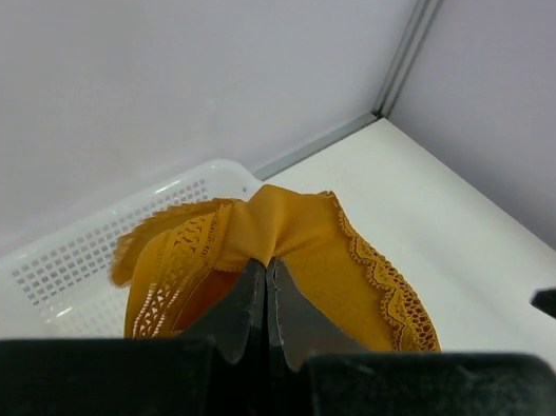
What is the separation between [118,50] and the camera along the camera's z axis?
367mm

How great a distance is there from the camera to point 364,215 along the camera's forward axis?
0.671m

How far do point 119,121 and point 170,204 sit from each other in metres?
0.143

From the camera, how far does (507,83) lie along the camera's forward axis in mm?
667

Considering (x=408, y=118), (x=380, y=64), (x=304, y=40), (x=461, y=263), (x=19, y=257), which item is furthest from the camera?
(x=408, y=118)

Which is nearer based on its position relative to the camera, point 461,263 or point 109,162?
point 109,162

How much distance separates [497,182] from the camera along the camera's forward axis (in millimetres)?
747

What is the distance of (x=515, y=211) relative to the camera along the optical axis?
72.7cm

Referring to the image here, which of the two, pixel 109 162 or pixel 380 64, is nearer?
pixel 109 162

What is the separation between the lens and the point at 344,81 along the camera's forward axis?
69.1 centimetres

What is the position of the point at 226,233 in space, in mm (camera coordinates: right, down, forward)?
(-20, 10, 155)

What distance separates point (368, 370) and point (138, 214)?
50.9 cm

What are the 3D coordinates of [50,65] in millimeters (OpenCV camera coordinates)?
(-189, -118, 334)

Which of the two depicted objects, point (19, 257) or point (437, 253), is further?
point (437, 253)

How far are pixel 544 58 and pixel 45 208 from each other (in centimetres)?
69.9

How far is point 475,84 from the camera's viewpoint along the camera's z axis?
2.321 feet

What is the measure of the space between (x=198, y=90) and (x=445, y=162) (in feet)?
1.701

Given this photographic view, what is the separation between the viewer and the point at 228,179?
21.88 inches

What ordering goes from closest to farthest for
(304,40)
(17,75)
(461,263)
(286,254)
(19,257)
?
(286,254)
(17,75)
(19,257)
(304,40)
(461,263)

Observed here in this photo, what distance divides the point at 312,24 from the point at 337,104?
0.707 ft

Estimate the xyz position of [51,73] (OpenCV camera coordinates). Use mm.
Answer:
(-190, -113, 339)

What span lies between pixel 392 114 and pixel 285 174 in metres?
0.307

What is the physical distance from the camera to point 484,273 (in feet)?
2.078
